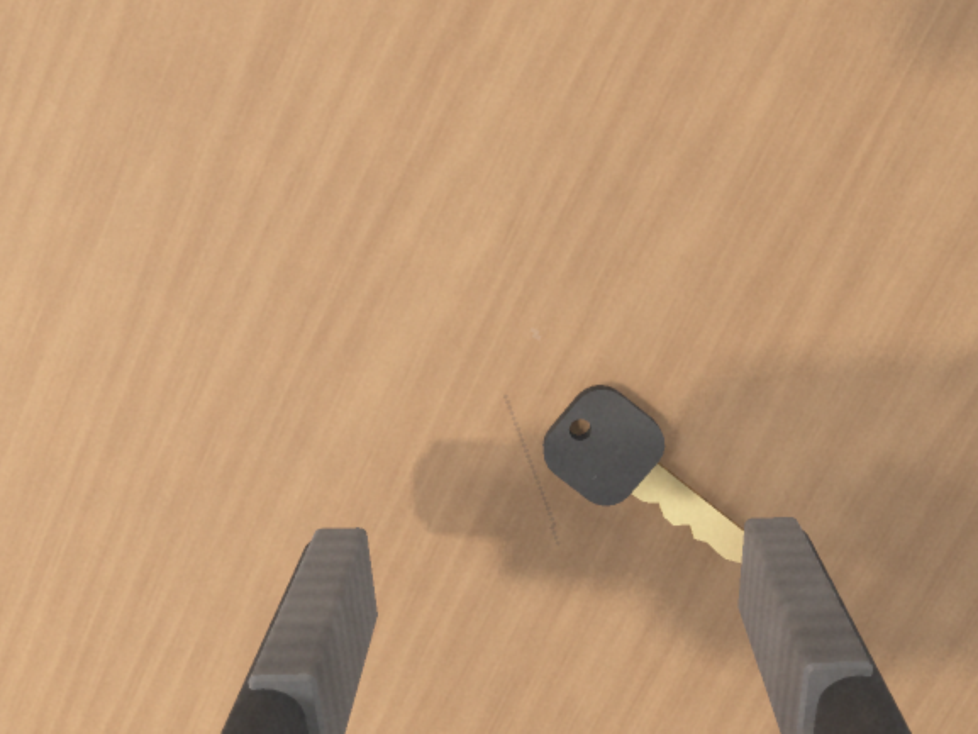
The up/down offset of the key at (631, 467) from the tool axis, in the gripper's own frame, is 0.3 cm up.
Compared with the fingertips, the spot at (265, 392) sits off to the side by 5.1 cm left.
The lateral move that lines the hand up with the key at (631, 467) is 1.4 cm right.
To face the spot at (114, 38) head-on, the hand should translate 7.2 cm left and 7.5 cm up.
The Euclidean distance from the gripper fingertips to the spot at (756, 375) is 5.1 cm.
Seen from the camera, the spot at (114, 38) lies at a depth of 12.7 cm.
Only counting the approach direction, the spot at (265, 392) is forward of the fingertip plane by 2.8 cm.
